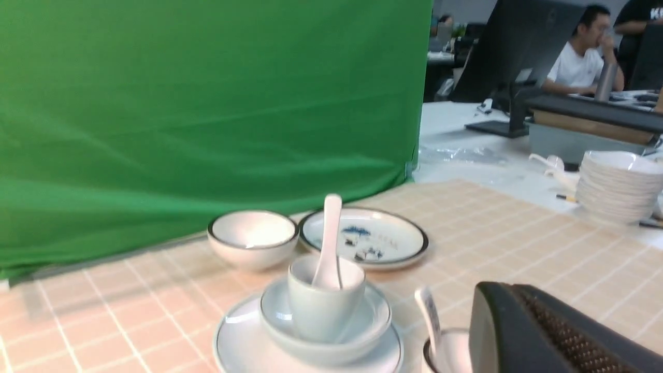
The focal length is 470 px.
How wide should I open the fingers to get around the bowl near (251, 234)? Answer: Something like 4.1 inches.
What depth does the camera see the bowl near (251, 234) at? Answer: 24.5 inches.
